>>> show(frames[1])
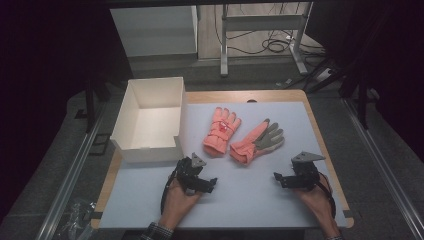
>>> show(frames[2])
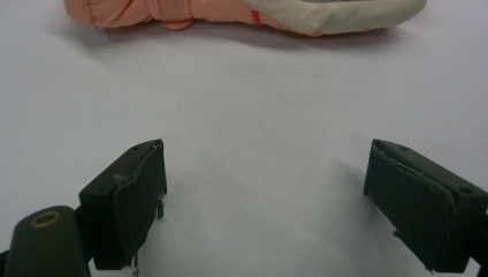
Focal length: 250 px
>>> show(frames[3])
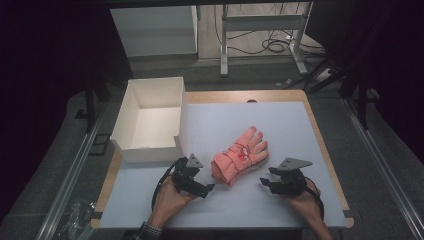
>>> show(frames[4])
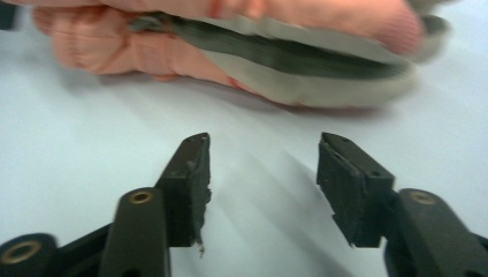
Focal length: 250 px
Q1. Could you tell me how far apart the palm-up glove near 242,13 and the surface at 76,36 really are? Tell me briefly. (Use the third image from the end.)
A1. I'd say 0.103 m.

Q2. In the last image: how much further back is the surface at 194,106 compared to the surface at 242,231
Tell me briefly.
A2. 0.037 m farther.

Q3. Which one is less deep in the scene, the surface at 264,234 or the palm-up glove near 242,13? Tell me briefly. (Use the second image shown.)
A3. Pretty sure it's the surface at 264,234.

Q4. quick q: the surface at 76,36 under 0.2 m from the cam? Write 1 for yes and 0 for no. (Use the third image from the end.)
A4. 1

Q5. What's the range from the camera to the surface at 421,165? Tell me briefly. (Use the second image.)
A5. Around 0.068 m.

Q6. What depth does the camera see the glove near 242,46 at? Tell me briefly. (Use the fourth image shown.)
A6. Around 0.124 m.

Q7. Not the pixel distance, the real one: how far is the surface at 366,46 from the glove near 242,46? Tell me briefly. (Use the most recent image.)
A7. Straight line: 0.056 m.

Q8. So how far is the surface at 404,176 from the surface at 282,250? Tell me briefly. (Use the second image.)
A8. Around 0.050 m, point to point.

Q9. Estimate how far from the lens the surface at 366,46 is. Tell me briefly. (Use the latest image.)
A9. I'd estimate 0.100 m.

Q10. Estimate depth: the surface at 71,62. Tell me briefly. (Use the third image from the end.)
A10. 0.143 m or so.

